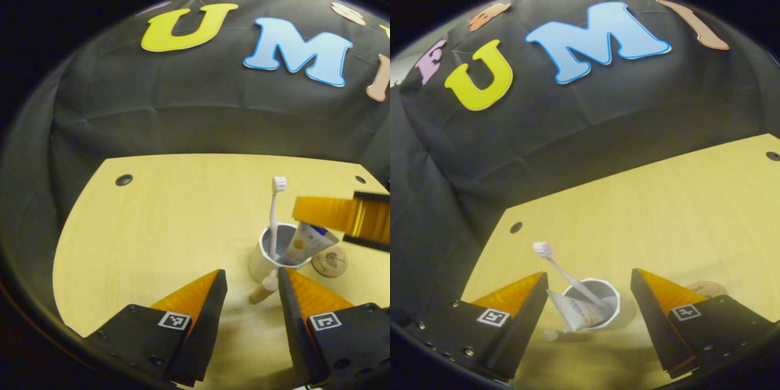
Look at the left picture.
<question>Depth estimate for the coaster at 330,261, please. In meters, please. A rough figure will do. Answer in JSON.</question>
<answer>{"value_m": 0.26}</answer>
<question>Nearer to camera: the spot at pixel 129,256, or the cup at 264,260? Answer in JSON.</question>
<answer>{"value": "cup at 264,260"}</answer>
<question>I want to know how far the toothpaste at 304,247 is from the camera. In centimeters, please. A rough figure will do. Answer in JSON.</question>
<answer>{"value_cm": 15}</answer>
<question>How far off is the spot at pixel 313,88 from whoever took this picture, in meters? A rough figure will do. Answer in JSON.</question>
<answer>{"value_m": 0.40}</answer>
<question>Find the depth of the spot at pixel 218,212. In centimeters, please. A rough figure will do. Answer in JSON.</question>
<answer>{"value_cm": 41}</answer>
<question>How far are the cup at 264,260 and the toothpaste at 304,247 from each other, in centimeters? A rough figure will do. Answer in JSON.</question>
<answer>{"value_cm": 8}</answer>
